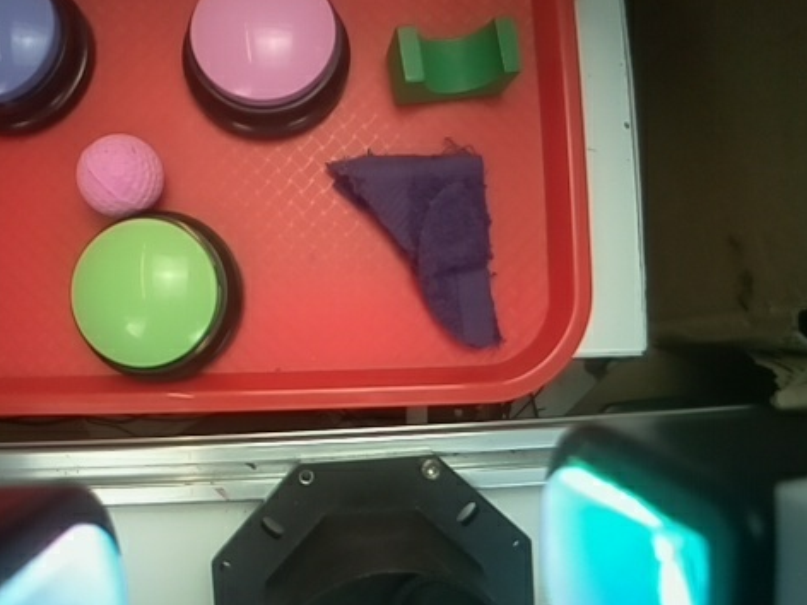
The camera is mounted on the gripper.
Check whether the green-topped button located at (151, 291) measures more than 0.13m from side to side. Nope
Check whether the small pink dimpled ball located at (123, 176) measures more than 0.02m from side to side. Yep
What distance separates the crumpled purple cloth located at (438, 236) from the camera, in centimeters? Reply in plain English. From the lens, the crumpled purple cloth located at (438, 236) is about 27.5cm away.
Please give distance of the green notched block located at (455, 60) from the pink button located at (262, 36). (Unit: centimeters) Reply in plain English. The direct distance between the green notched block located at (455, 60) and the pink button located at (262, 36) works out to 9.7cm.
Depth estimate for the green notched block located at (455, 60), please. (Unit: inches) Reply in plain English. The camera is separated from the green notched block located at (455, 60) by 11.1in.
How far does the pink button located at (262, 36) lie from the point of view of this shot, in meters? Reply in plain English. The distance from the camera to the pink button located at (262, 36) is 0.260m.
